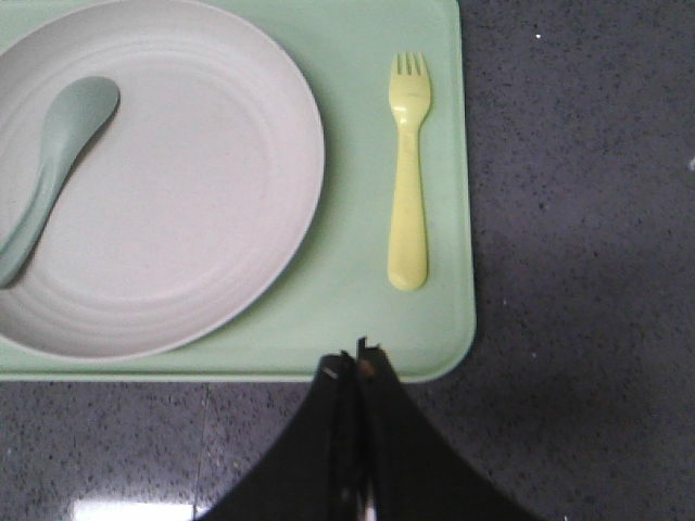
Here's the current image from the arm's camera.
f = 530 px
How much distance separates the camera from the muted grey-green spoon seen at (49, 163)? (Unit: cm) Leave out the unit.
32.1
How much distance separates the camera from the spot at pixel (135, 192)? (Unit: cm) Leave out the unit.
32.6
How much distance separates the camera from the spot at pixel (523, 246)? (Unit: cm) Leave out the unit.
30.7
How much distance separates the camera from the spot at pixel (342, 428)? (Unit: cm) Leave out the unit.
8.5
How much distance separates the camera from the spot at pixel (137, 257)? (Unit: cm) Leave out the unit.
31.4
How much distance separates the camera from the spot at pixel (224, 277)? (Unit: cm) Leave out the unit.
30.8
